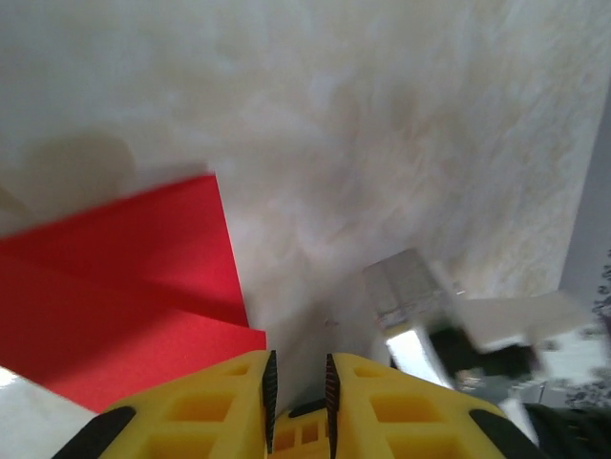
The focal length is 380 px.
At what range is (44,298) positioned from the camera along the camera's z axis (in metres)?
0.094

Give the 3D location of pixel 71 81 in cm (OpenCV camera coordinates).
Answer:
(-5.5, -3.6, 9.0)

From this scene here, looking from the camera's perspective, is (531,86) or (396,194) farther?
(531,86)

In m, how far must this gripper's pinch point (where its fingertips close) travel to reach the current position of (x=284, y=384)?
0.087

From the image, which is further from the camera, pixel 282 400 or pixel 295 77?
pixel 282 400

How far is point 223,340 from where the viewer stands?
0.453 ft

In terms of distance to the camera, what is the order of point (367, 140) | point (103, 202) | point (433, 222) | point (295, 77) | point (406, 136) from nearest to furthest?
point (103, 202), point (295, 77), point (367, 140), point (406, 136), point (433, 222)

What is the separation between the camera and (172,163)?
0.368 ft

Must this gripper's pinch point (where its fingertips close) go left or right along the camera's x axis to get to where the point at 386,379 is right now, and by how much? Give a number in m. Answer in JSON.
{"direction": "right", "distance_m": 0.017}

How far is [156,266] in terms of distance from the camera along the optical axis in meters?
0.113

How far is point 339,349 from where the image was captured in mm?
196

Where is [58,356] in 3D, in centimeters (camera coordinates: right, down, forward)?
(-6.5, 3.3, 10.0)

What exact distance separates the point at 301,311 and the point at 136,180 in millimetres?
92

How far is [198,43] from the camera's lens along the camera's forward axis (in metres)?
0.108

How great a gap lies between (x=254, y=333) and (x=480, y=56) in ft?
0.676

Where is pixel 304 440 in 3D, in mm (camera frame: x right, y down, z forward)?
(2, 88, 158)

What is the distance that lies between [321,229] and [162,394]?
0.106 m

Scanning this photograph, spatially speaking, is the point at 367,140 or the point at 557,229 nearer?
the point at 367,140

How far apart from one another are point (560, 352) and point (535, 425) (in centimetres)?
7.0

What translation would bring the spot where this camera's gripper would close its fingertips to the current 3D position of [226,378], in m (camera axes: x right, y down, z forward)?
(-0.015, -0.005, -0.018)

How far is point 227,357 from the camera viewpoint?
0.141m

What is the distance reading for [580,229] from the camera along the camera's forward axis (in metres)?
0.546

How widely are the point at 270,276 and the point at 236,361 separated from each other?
2.65 inches

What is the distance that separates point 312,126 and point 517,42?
199mm

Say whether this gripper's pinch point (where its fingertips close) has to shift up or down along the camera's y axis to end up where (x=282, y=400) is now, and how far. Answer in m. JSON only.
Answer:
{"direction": "down", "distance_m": 0.043}

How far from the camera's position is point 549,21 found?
279mm

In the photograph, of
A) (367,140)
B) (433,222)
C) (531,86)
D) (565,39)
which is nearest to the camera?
(367,140)
